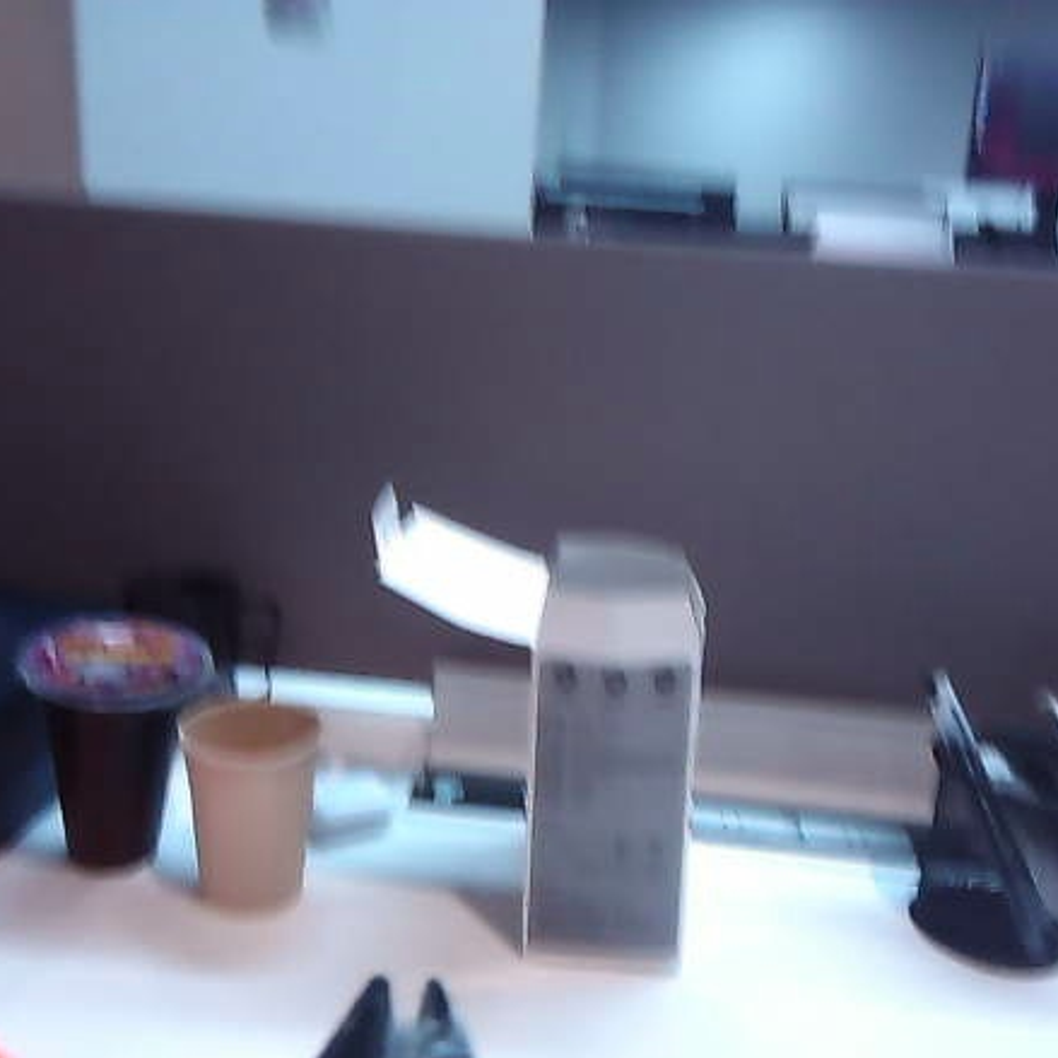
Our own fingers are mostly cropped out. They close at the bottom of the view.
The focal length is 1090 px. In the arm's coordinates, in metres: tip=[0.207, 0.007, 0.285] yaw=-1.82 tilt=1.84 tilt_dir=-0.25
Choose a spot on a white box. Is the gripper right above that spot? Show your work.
White box: at (610, 750)
Going straight down, the gripper lands: below the image
Offset right in the image ≈ 0.061 m
Offset up in the image ≈ 0.400 m
Image right, in the arm's axes = (cos(yaw), sin(yaw)) = (cos(-1.82), sin(-1.82)) = (-0.247, -0.969)
Image up, in the arm's axes = (-sin(yaw), cos(yaw)) = (0.969, -0.247)
Move = offset right * image right + offset up * image up = 0.061 * (-0.247, -0.969) + 0.400 * (0.969, -0.247) = (0.373, -0.158) m
Target = tip + move = (0.207, 0.007) + (0.373, -0.158) = (0.580, -0.151) m
Length of the move = sqrt(0.373^2 + (-0.158)^2) = 0.405 m
Lined up (within 0.02 m)? 0.405 >= 0.02, so no
